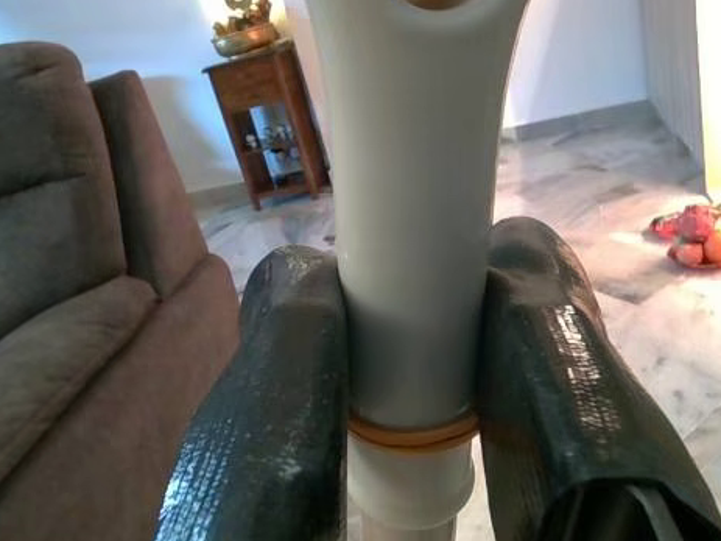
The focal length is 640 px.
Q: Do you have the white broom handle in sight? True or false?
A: True
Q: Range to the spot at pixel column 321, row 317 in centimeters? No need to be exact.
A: Approx. 8cm
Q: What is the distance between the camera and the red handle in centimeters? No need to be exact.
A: Not in this picture
